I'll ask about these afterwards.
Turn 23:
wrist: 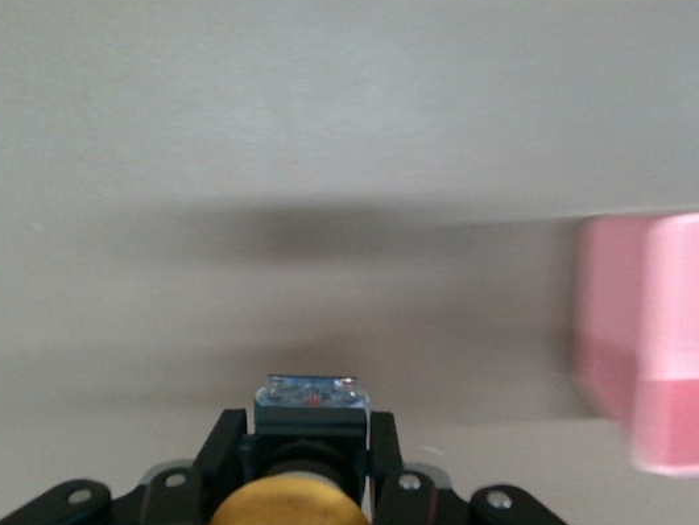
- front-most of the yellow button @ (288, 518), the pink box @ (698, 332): The yellow button.
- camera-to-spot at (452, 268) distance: 26.8 centimeters.
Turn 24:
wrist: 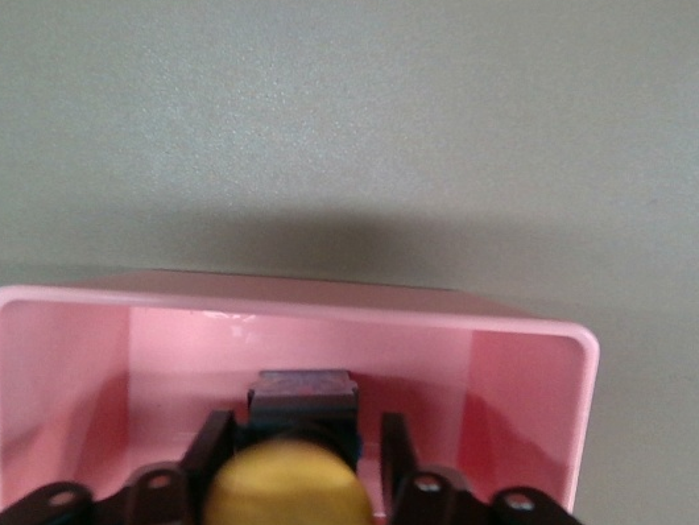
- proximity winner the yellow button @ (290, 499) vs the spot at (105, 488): The yellow button @ (290, 499).
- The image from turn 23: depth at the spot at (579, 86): 25.4 centimeters.
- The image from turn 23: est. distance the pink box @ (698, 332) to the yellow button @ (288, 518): 26.7 centimeters.
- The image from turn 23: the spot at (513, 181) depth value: 26.1 centimeters.
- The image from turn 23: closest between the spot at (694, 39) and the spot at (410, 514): The spot at (410, 514).
